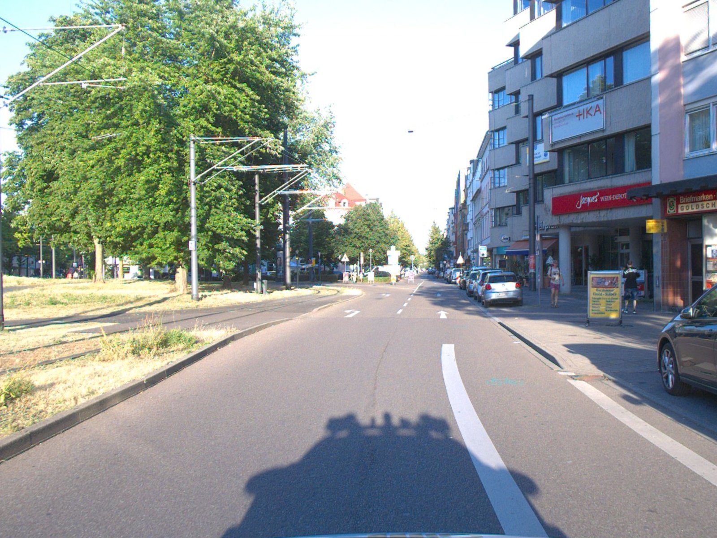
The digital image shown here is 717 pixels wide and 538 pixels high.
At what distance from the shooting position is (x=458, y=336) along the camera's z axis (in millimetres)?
17436

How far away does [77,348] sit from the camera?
48.2 ft

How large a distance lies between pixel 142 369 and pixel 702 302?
299 inches

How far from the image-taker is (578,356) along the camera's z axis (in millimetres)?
12278

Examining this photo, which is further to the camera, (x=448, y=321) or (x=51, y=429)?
(x=448, y=321)

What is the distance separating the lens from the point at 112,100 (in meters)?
33.0

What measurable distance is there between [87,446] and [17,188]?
151 ft

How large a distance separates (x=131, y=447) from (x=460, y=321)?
54.6ft

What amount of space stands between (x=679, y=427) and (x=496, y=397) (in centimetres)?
238

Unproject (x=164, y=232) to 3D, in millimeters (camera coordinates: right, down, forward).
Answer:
(-9837, -1791, 37203)

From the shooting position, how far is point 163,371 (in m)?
10.1

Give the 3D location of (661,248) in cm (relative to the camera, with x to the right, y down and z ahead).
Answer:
(1001, -66, 2354)

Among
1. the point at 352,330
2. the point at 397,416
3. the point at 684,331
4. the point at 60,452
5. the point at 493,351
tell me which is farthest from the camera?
the point at 352,330

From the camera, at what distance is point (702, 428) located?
703 centimetres

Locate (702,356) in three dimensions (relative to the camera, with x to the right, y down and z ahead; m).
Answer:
(3.79, 0.92, 7.84)

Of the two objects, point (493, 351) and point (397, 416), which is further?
point (493, 351)

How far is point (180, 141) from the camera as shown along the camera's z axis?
113ft

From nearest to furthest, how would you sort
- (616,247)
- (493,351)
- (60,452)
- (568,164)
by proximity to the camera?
1. (60,452)
2. (493,351)
3. (568,164)
4. (616,247)

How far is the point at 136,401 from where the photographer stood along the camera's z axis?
845 cm

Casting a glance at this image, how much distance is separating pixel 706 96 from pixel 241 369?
17.4m

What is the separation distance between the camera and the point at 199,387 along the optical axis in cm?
951

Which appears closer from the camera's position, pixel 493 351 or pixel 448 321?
pixel 493 351

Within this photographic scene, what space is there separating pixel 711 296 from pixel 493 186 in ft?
230
